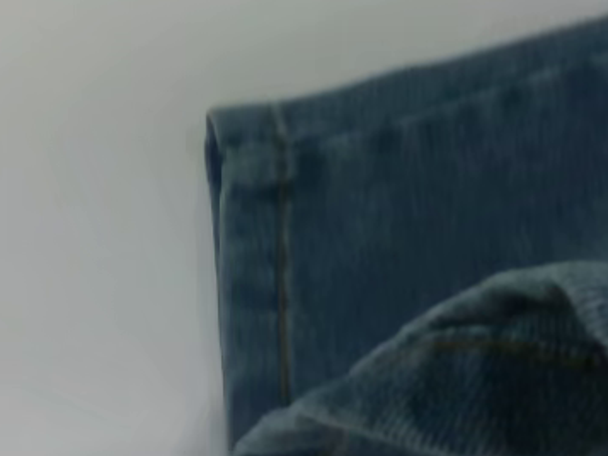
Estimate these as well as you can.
The distance between the lens and the surface at <215, 152> is 28.7 cm.
From the viewpoint of this photo, the surface at <198, 84> is 29.7 cm away.
Measured point to point, the surface at <412, 119> and the surface at <198, 84> are 6.2 cm apart.
